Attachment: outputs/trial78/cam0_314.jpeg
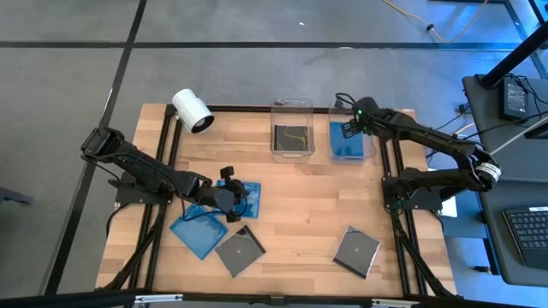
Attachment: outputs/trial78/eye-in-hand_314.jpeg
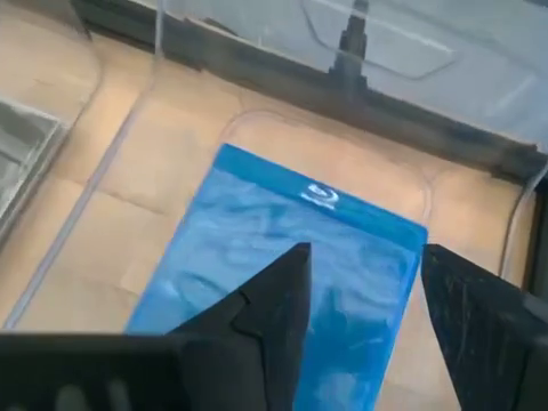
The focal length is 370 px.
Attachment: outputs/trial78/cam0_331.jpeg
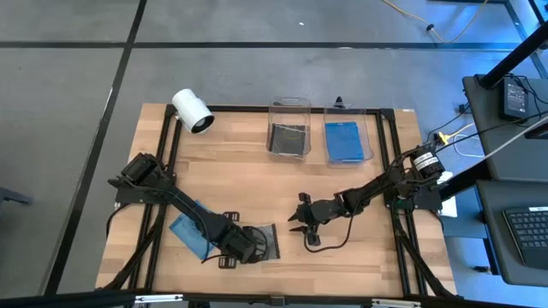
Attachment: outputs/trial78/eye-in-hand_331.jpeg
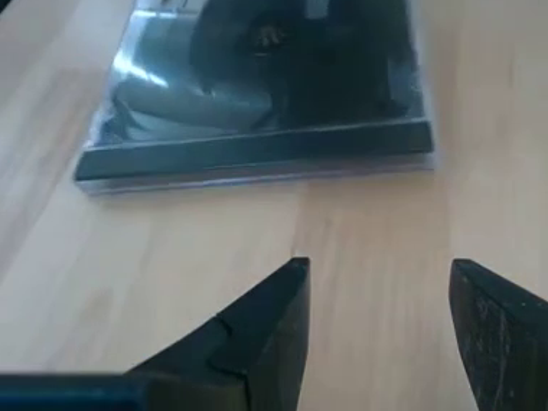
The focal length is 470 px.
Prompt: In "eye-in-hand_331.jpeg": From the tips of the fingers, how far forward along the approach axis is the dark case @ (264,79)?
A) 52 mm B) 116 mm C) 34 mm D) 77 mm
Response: D

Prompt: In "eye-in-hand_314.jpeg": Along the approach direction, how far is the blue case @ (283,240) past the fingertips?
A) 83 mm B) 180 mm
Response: A

